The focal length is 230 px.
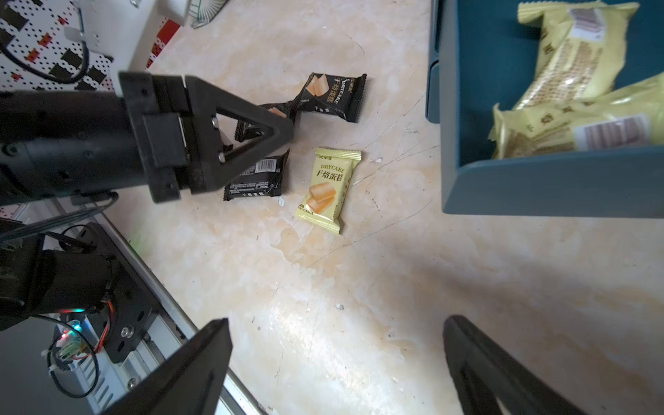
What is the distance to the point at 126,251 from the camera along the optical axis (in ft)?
1.03

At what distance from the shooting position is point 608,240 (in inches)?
6.92

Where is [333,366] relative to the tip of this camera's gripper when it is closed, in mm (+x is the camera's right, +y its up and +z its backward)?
(0, -82, -109)

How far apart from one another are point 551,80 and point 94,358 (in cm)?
46.7

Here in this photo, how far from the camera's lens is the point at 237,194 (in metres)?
0.28

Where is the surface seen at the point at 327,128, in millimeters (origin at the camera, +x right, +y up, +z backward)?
(-7, 87, -283)

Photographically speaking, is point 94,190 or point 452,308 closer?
point 94,190

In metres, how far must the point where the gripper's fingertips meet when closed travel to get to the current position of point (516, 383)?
0.06

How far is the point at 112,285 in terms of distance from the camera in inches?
11.18

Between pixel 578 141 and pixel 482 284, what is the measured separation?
123mm

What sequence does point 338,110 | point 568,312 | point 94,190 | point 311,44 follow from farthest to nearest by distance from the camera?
point 311,44 → point 338,110 → point 568,312 → point 94,190

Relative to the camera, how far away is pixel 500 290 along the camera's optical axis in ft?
0.61

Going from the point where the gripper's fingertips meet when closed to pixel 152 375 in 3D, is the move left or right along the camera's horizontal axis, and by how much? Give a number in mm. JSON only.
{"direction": "left", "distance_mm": 52}

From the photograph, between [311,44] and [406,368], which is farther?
[311,44]

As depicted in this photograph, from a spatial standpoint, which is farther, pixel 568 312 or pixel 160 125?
pixel 568 312

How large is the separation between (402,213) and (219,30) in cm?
44.3

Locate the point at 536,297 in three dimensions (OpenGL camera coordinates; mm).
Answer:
(156, -67, -178)

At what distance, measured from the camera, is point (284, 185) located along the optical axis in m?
0.28

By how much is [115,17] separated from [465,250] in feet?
0.95

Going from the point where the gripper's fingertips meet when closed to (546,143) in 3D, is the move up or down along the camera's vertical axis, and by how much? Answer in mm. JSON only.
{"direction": "up", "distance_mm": 78}

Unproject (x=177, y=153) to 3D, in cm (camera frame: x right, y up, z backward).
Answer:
(-9.1, 2.8, -13.5)

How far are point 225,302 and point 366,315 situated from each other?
15.3 cm

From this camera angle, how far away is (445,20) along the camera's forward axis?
137mm

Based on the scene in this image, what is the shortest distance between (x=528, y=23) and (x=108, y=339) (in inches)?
18.29

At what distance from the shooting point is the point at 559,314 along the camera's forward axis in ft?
0.56

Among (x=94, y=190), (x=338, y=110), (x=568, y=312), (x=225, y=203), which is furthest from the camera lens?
(x=225, y=203)

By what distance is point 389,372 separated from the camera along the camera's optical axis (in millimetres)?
191
